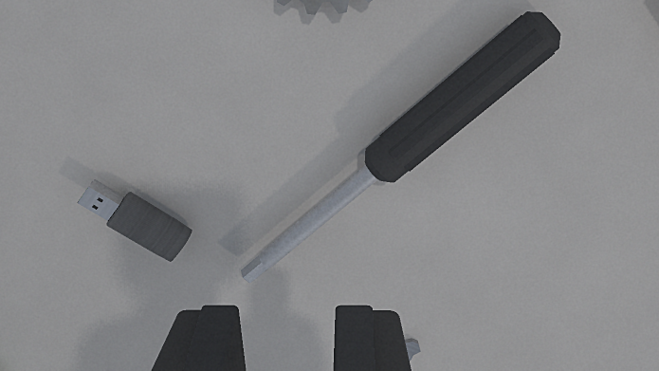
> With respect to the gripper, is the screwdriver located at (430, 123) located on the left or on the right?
Right.
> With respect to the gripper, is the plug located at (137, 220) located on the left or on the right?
Left.
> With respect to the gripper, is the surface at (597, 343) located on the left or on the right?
Right.
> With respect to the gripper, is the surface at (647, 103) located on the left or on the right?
Right.
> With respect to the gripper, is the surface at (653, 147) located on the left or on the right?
Right.
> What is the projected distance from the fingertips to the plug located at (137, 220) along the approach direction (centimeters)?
9.5 centimeters.
